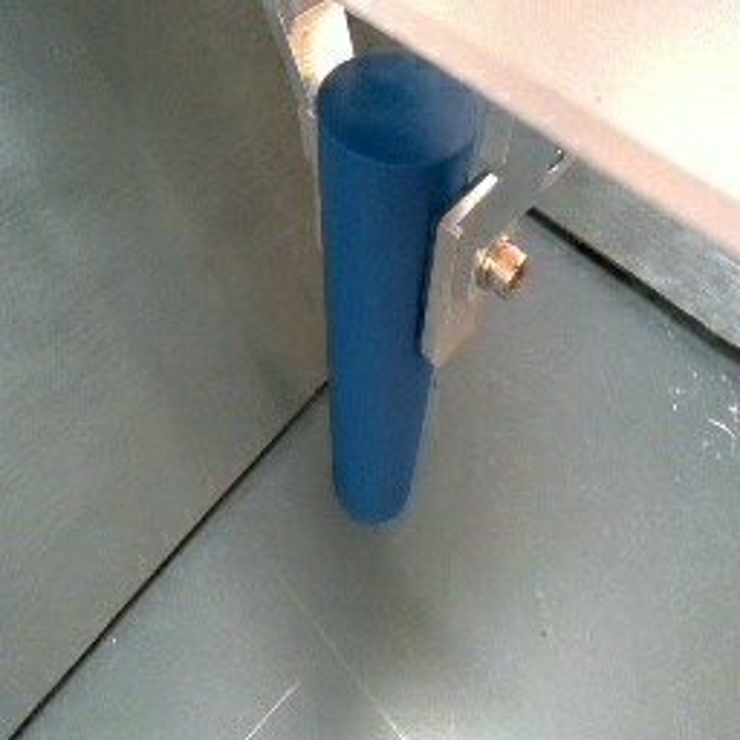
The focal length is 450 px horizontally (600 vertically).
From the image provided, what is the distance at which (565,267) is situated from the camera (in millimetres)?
305

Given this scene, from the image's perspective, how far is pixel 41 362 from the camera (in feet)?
0.563

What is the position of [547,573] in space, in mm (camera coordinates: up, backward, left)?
(-71, -212, -88)

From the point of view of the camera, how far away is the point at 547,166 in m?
0.104

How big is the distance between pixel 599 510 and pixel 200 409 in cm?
19.9

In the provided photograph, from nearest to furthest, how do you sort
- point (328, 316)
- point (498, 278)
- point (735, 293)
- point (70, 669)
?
1. point (498, 278)
2. point (328, 316)
3. point (70, 669)
4. point (735, 293)

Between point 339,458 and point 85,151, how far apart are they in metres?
0.140

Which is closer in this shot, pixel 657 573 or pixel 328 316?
pixel 328 316

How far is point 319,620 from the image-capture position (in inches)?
7.85

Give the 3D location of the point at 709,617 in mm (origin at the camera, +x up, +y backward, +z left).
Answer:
(-84, -206, -160)

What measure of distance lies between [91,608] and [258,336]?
11.2cm

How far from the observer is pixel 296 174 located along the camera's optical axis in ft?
0.758

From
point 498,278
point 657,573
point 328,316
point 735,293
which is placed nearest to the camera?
point 498,278

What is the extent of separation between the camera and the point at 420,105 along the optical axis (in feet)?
0.395

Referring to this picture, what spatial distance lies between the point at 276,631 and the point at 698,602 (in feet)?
0.637

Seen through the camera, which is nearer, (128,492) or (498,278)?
(498,278)

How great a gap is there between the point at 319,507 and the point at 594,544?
0.442 feet

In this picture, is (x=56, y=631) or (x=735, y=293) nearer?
(x=56, y=631)

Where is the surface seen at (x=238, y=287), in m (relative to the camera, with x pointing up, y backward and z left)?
(0.031, -0.216, 0.059)

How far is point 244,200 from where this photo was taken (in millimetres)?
216

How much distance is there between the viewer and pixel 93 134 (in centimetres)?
17.9

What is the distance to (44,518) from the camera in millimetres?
174

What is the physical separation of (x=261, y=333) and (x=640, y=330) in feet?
0.761
